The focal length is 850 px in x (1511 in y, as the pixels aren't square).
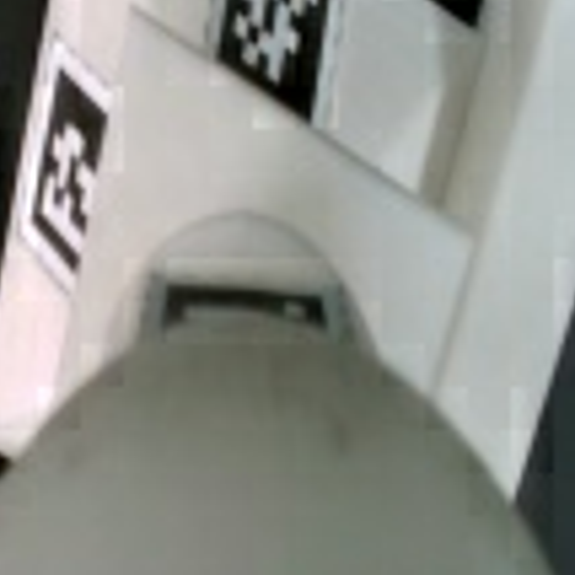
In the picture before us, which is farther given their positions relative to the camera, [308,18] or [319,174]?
[308,18]

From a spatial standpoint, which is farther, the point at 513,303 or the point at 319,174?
the point at 513,303

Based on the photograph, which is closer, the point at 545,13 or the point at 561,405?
the point at 545,13

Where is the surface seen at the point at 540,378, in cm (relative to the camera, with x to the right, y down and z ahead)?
(4.9, 1.0, 17.5)

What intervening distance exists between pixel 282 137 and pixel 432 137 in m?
0.06

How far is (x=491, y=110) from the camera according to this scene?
0.17 meters

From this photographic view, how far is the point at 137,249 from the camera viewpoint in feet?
0.42

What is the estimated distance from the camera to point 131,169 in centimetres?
12.6

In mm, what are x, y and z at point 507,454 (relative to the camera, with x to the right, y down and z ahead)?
(44, 19, 176)

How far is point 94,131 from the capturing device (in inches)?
6.77

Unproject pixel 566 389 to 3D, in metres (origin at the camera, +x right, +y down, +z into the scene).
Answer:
(0.066, 0.014, 0.212)

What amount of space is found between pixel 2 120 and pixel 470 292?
9.9cm

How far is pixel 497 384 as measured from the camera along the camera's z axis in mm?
174

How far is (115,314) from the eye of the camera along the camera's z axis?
5.06 inches

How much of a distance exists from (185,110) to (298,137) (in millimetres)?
17

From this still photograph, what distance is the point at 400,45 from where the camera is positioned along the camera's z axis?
17.7 cm

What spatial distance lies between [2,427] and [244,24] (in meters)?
0.07

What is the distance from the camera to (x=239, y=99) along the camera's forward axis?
126 millimetres

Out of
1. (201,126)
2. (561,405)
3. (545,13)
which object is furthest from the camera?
(561,405)

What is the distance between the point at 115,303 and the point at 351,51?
2.61 inches

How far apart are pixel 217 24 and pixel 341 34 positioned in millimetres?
25

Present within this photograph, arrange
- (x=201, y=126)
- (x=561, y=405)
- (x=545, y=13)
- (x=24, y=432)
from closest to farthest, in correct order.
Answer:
1. (x=201, y=126)
2. (x=545, y=13)
3. (x=24, y=432)
4. (x=561, y=405)

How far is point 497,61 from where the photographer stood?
177 mm
